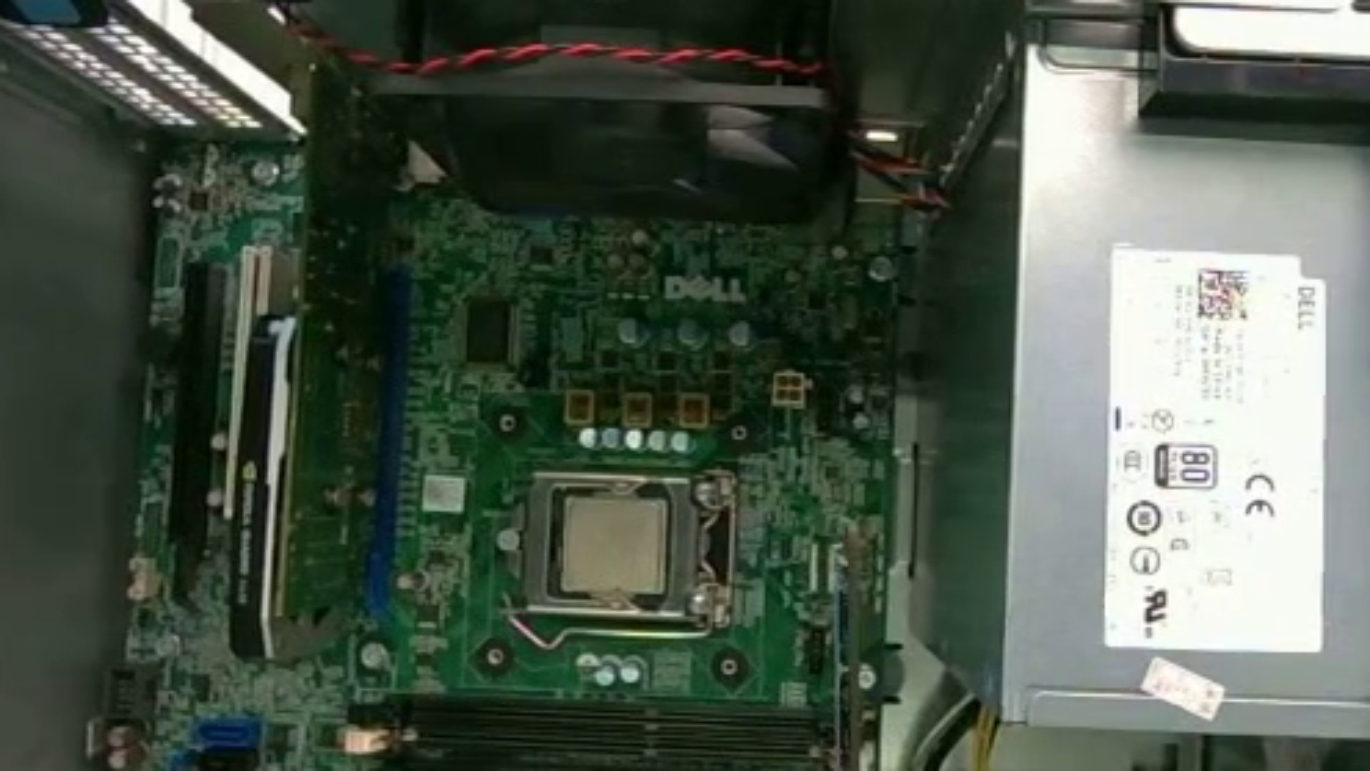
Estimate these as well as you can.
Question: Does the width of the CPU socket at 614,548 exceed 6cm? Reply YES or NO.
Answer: NO

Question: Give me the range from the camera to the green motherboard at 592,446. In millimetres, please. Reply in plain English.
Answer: The z-distance from the camera to the green motherboard at 592,446 is 350mm.

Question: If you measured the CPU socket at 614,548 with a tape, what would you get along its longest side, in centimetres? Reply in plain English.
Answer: Based on the photo, the length of the CPU socket at 614,548 is estimated at 6.6cm.

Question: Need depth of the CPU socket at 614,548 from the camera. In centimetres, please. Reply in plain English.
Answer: Measured from the camera, the CPU socket at 614,548 is 34.7cm away.

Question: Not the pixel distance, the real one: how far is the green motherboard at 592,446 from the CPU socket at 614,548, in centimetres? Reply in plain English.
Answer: The direct distance between the green motherboard at 592,446 and the CPU socket at 614,548 works out to 3.3cm.

